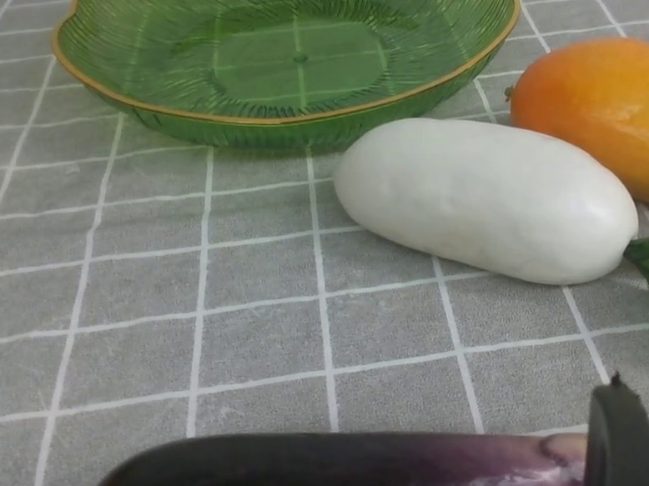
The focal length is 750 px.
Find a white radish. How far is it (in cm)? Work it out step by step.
Position in the image: (480, 192)
Opposite edges: (343, 156), (636, 234)
Apparent size = √((636 − 343)² + (234 − 156)²) = 303 px
Physical size ≈ 11.9 cm
Distance from the camera = focal length × physical size ÷ apparent size = 750 × 11.9 ÷ 303 = 29.5 cm
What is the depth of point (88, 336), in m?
0.288
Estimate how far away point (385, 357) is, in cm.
27.4
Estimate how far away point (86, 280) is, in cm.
31.0
